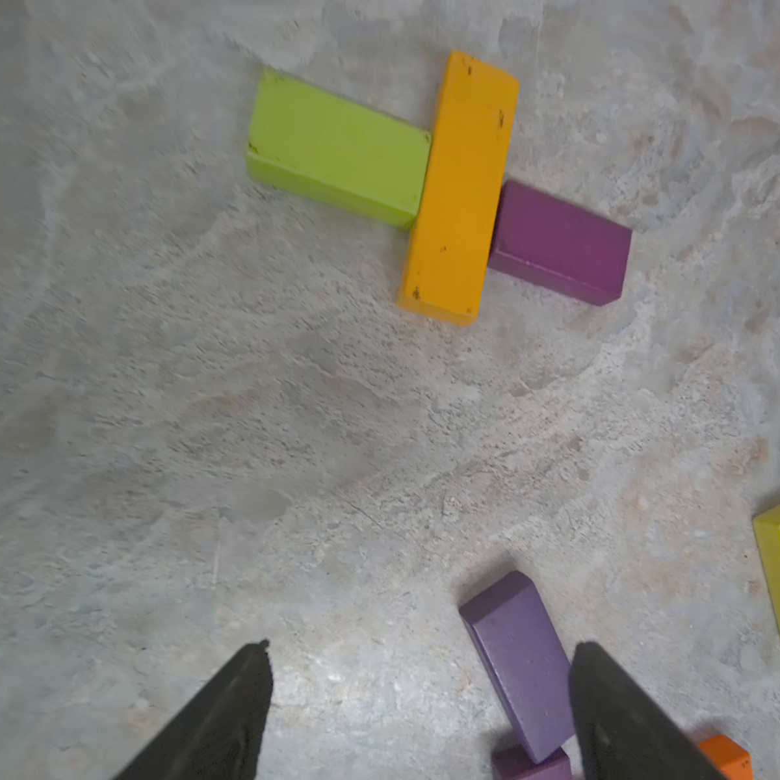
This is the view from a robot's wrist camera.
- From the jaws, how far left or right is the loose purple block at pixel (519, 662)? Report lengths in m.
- 0.04 m to the right
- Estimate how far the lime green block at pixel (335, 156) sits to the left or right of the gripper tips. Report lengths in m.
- 0.03 m to the left
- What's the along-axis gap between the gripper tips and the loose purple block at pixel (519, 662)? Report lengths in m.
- 0.04 m
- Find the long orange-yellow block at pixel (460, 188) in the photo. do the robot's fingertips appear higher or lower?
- lower
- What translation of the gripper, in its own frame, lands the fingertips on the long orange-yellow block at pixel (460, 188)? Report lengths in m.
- 0.01 m to the right / 0.08 m up / 0.12 m forward
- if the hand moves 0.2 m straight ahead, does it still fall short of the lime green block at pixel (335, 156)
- no
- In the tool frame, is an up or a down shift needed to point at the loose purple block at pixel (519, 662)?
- down
